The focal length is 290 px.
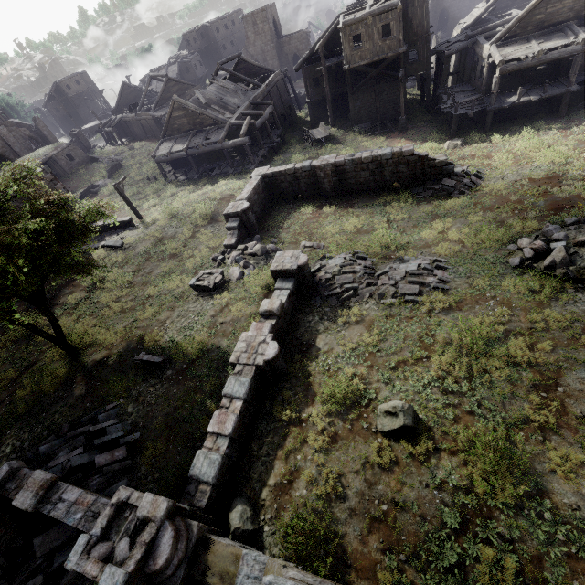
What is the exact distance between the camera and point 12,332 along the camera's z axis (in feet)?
52.5

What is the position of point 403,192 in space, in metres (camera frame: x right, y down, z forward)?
(7.20, -6.49, 18.97)

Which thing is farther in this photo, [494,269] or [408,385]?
[494,269]

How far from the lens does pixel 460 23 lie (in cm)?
2969

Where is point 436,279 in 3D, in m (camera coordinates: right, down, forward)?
(5.80, -0.53, 11.78)

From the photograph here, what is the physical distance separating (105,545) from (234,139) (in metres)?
30.5

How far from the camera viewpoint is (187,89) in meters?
41.0

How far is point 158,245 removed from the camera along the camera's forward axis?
2014 centimetres

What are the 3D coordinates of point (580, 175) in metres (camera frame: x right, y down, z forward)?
(14.55, -5.93, 14.76)

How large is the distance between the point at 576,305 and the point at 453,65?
3425 cm

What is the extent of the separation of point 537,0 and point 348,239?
21175 mm

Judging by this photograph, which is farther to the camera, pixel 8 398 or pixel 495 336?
pixel 8 398

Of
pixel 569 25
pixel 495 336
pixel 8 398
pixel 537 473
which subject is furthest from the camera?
pixel 569 25

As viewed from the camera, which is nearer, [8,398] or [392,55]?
[8,398]

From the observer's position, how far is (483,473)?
20.8 ft

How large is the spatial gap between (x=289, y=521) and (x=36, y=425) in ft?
34.5

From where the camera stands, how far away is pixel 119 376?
1194 cm

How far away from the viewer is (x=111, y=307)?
16.2 m

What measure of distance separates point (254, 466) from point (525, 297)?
10093 millimetres

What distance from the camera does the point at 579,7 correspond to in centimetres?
1930

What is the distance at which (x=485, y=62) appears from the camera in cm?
2180

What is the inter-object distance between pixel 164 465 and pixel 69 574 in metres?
2.94

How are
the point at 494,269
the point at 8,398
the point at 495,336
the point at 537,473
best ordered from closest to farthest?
the point at 537,473, the point at 495,336, the point at 494,269, the point at 8,398
